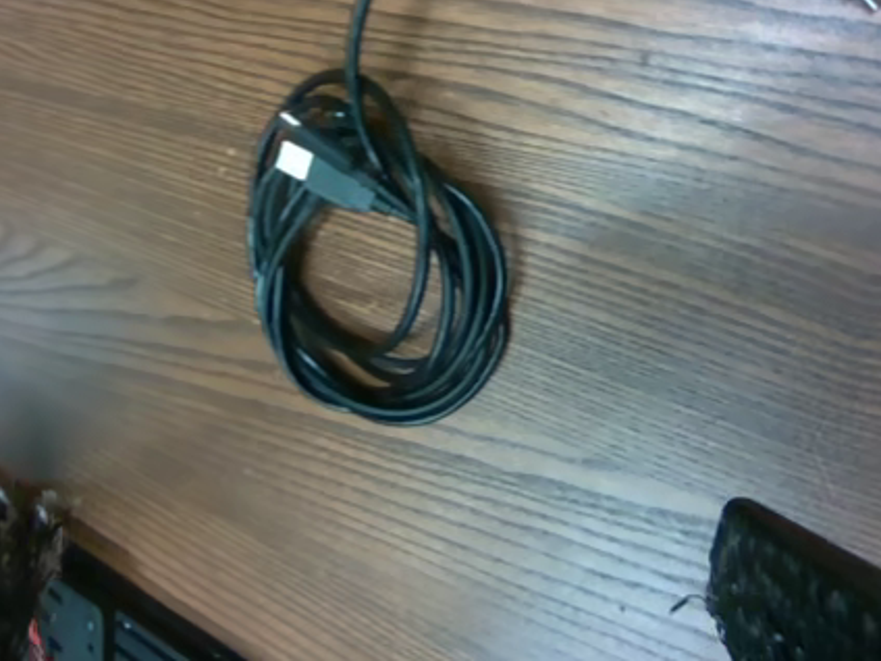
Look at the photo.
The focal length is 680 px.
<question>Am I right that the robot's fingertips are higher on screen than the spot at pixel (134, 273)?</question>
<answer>No.</answer>
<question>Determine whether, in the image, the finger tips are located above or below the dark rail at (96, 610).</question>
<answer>In the image, the finger tips are above the dark rail at (96, 610).</answer>
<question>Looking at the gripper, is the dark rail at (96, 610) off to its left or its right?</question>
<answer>The answer is left.</answer>
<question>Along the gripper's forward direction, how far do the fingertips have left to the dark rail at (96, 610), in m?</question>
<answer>About 0.216 meters, forward only.</answer>
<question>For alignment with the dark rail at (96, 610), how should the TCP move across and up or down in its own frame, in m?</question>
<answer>Move 0.180 meters left and 0.281 meters down.</answer>
